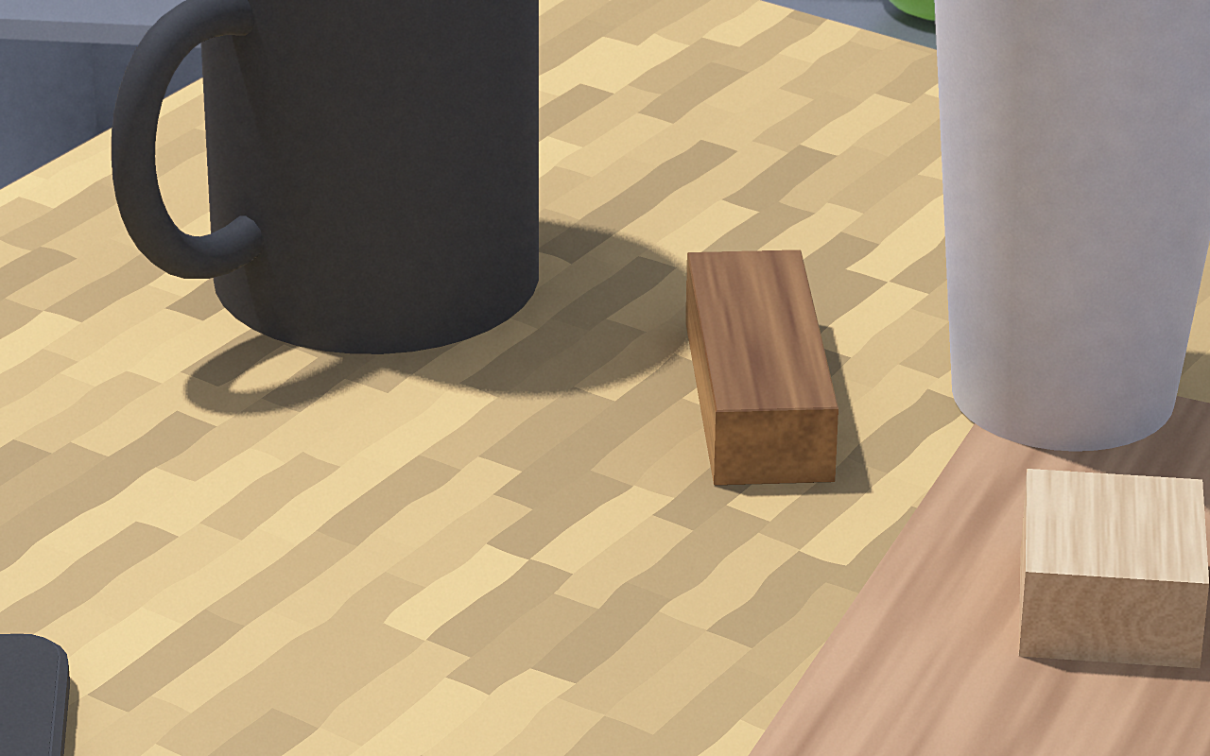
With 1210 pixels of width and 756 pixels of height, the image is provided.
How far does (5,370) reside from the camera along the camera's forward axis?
84.1cm

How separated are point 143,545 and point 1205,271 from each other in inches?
10.77

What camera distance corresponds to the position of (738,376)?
803mm

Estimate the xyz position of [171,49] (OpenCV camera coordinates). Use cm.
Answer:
(-9.5, -7.2, 80.1)

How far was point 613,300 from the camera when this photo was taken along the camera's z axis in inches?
34.32

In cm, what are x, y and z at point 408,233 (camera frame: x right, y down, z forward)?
(-4.5, -3.3, 83.4)

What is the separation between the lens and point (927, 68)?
98.4 centimetres

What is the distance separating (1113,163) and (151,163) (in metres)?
0.21

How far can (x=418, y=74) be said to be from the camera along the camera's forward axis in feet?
2.67

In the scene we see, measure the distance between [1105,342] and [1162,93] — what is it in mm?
63

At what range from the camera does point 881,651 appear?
2.444 ft

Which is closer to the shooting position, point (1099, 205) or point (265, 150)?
point (1099, 205)

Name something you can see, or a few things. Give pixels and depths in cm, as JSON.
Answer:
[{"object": "block", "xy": [760, 369], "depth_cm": 80.6}]

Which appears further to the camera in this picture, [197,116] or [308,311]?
[197,116]

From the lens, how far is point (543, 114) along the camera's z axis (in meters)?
0.96

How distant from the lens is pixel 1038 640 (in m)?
0.74

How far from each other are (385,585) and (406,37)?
12.7 centimetres

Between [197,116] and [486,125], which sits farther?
[197,116]
